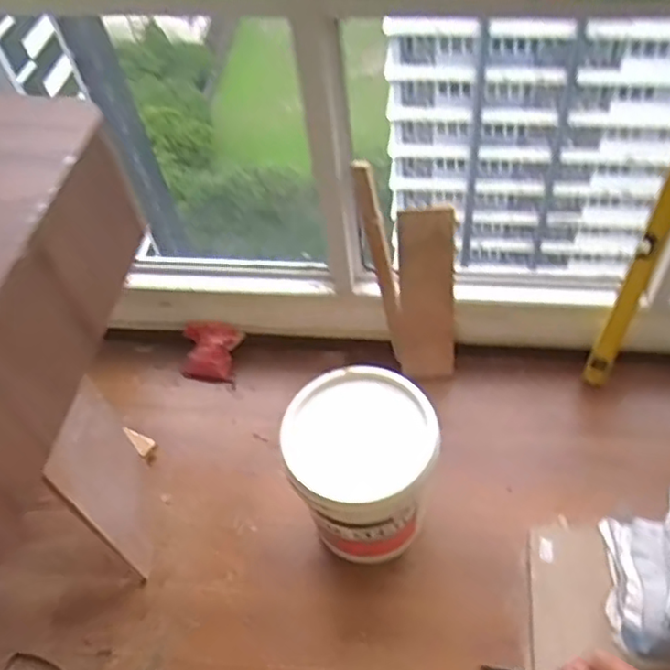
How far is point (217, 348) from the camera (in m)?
1.689
